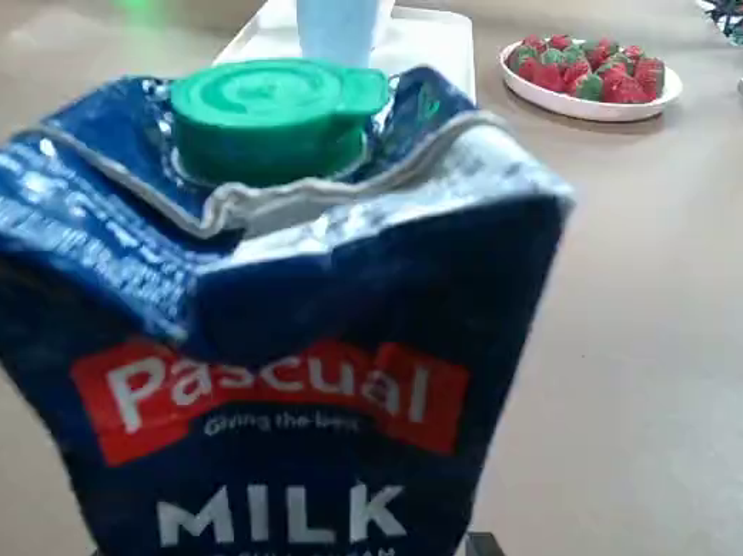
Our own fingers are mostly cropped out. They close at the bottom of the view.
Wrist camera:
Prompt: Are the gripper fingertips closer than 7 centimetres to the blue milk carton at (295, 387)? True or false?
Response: false

